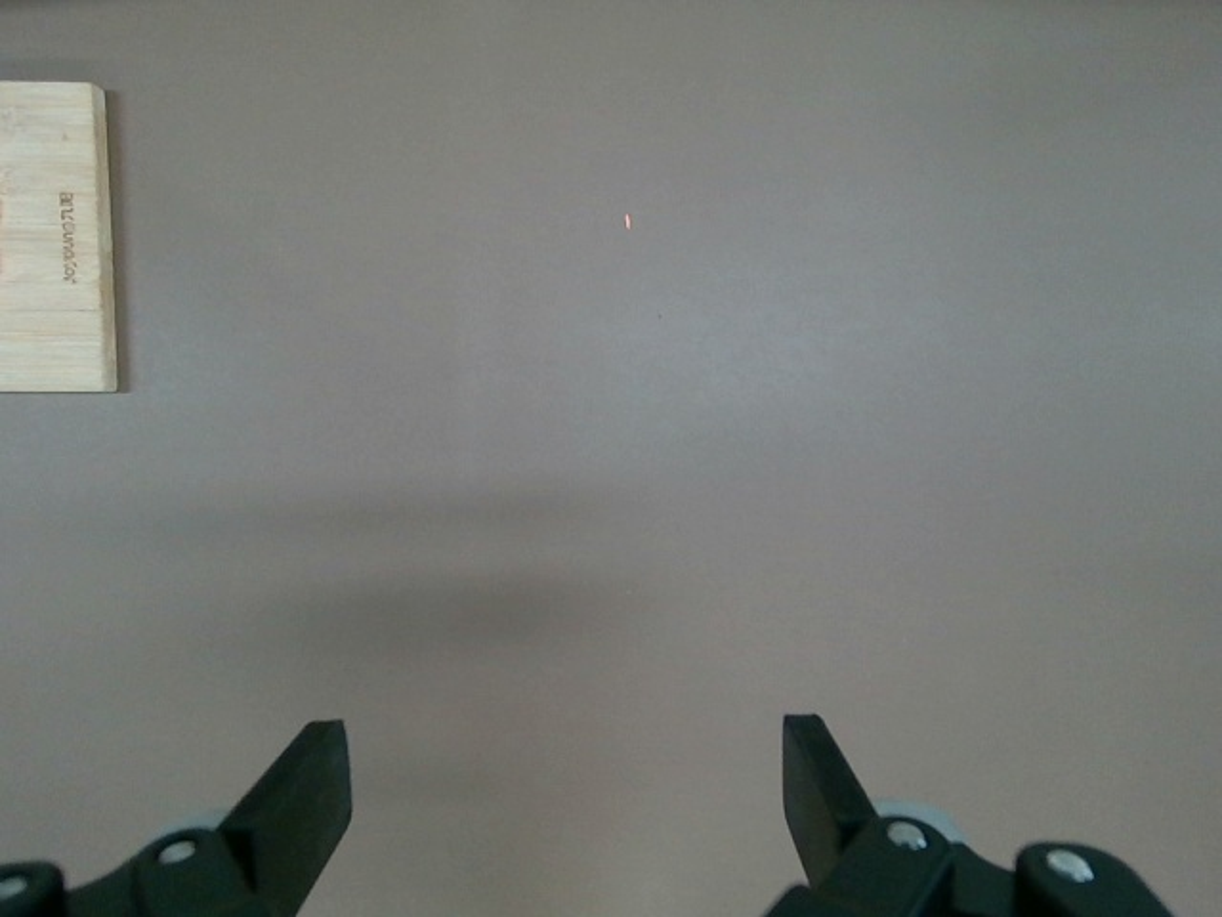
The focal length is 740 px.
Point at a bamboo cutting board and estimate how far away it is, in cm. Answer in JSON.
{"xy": [58, 268], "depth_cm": 58.1}
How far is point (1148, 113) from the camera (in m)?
0.59
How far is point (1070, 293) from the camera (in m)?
0.60
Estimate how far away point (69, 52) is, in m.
0.59
